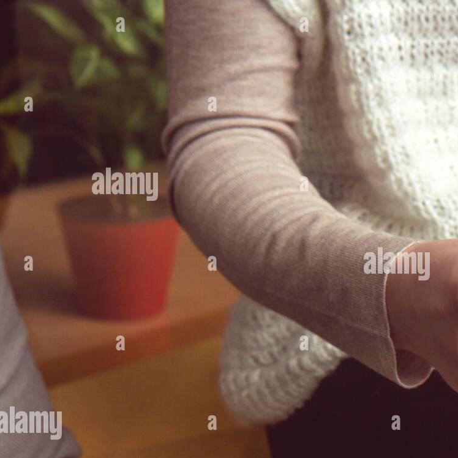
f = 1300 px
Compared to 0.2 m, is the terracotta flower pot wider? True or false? False.
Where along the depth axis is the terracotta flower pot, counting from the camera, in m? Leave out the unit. 1.36
